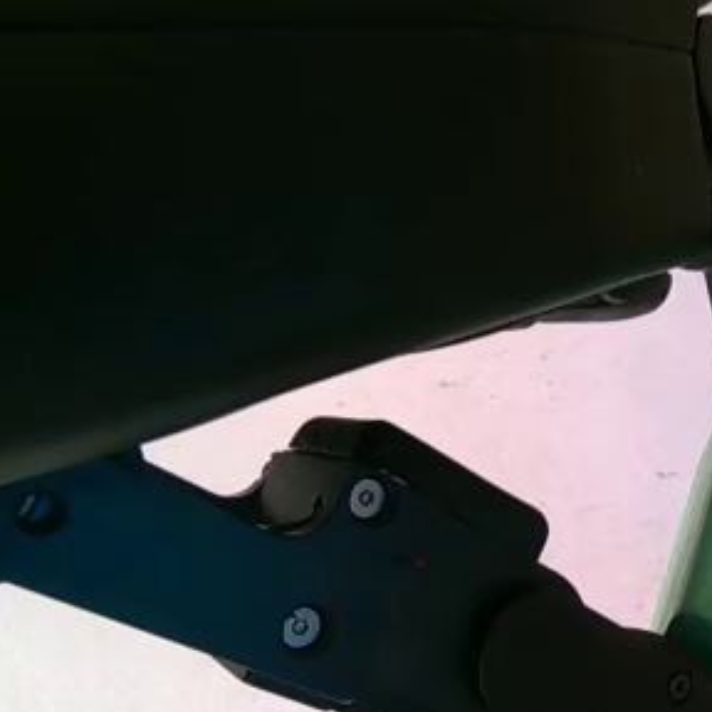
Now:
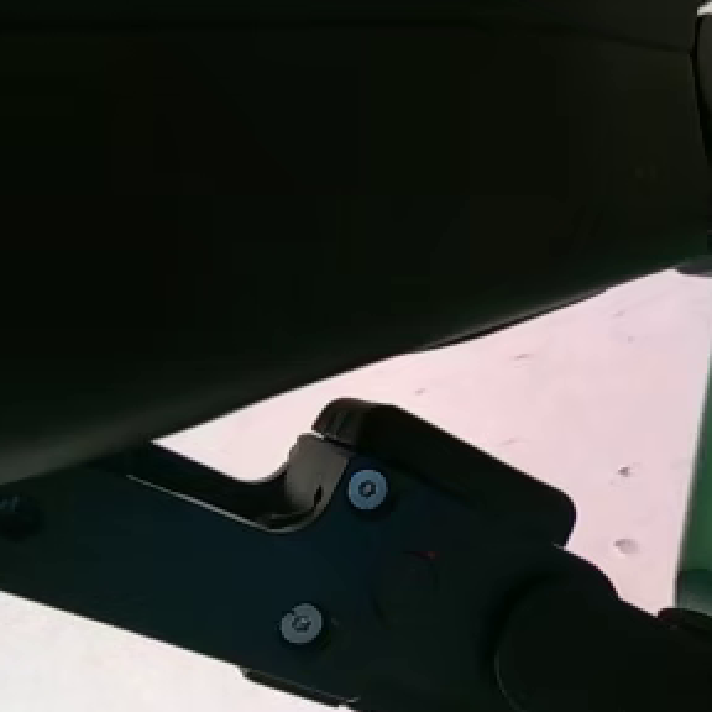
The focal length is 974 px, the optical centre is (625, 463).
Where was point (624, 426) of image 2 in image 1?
[536, 469]
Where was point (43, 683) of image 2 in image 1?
out of view
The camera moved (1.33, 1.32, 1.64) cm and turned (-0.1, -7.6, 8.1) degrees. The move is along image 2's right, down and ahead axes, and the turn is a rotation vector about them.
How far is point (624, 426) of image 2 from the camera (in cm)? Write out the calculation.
Match in image 1: (536, 469)
Lens distortion: small
Without the rotation = (536, 469) rotated by (0.1, 7.6, -8.1) degrees = (667, 471)
Disparity in y = 471 - 426 = 45 px
Pixels from centre = 471 - 463 = 8 px
Depth = (focal length * move down - pixels from centre * move ahead) / disparity = (974 * 1.32 - 8 * 1.64) / 45 = (1285.68 - 13.12) / 45 = 1272.56 / 45 = 28.3 cm
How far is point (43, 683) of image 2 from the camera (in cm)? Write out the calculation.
Match in image 1: out of view, so can't triangulate
Depth by eye: about 26.5 cm
